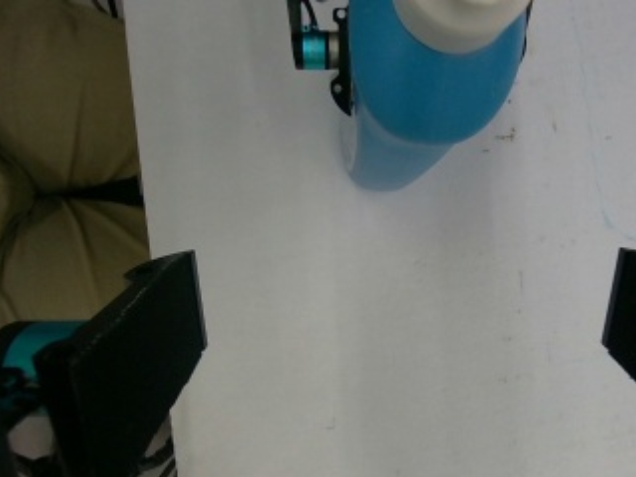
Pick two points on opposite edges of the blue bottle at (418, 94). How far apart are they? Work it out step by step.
True size ≈ 4.6 cm
Opposite edges: (353, 94), (507, 94)
Size in pixels = 507 - 353 = 154 px
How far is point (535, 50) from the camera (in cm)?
29.5
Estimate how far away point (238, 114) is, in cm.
28.1
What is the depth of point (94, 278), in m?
0.388
